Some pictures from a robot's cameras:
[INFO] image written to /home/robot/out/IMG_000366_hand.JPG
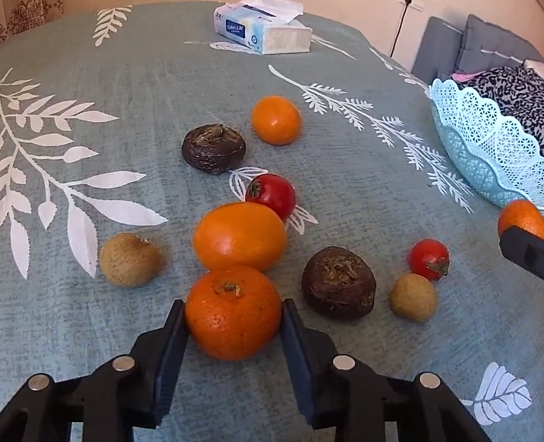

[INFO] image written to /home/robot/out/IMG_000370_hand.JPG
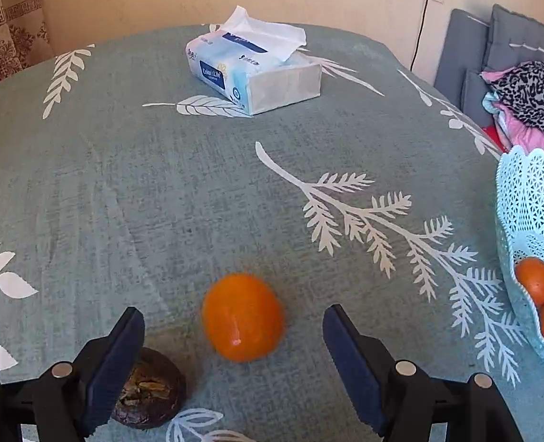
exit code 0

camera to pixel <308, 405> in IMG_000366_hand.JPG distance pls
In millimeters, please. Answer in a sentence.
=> The range from the camera to pixel <308, 405> in IMG_000366_hand.JPG is 70 mm.
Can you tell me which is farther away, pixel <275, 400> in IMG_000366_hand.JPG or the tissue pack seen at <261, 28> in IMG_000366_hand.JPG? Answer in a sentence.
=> From the camera's viewpoint, the farther of pixel <275, 400> in IMG_000366_hand.JPG and the tissue pack seen at <261, 28> in IMG_000366_hand.JPG is the tissue pack seen at <261, 28> in IMG_000366_hand.JPG.
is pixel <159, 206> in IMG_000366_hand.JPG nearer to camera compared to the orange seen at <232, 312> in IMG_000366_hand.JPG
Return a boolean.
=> false
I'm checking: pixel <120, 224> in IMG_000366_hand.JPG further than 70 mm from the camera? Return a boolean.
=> true
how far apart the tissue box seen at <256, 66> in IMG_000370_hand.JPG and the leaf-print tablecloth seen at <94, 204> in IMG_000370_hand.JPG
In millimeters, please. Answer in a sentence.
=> The actual distance between the tissue box seen at <256, 66> in IMG_000370_hand.JPG and the leaf-print tablecloth seen at <94, 204> in IMG_000370_hand.JPG is close to 173 mm.
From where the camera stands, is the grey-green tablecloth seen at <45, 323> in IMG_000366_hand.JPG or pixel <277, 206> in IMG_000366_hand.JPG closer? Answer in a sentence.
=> Comparing how far the grey-green tablecloth seen at <45, 323> in IMG_000366_hand.JPG and pixel <277, 206> in IMG_000366_hand.JPG are from the camera, the nearer is the grey-green tablecloth seen at <45, 323> in IMG_000366_hand.JPG.
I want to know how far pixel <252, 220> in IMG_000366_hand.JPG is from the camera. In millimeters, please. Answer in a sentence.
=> The distance from the camera to pixel <252, 220> in IMG_000366_hand.JPG is 133 mm.
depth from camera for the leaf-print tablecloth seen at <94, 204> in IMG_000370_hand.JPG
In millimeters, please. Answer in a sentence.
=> The leaf-print tablecloth seen at <94, 204> in IMG_000370_hand.JPG appears at a camera distance of 181 mm.
